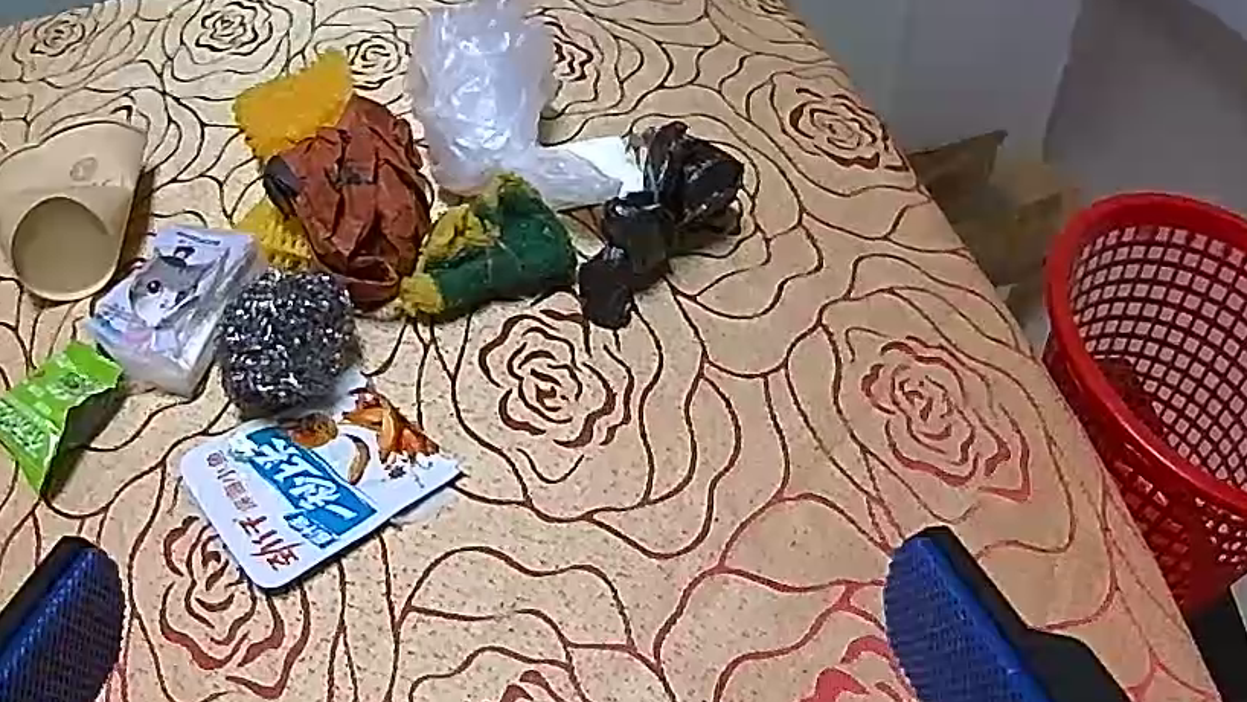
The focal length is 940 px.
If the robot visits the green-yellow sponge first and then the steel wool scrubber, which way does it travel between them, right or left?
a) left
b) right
a) left
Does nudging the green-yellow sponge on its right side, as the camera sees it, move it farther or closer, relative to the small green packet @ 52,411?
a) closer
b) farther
a) closer
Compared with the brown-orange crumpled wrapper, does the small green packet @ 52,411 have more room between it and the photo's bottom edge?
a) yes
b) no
b) no
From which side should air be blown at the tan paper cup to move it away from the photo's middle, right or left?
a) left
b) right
b) right
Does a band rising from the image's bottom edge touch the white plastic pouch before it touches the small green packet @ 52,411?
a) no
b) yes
a) no
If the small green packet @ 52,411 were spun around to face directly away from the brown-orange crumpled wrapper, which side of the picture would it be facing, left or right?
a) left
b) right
a) left
